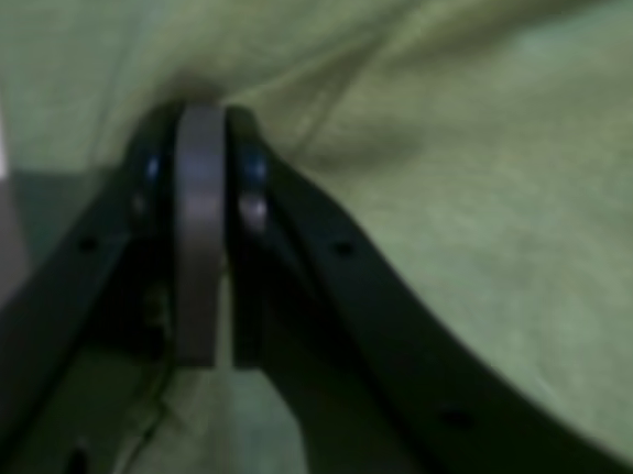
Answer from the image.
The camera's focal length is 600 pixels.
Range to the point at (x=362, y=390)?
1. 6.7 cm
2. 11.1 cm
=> 1
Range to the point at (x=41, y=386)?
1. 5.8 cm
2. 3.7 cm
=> 1
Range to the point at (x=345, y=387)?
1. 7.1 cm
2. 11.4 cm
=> 1
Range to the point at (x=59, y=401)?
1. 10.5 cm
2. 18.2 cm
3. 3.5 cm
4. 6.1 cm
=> 4
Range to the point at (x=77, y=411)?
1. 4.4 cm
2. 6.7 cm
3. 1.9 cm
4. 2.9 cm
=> 2
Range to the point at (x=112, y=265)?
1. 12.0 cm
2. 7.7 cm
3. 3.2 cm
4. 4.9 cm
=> 2
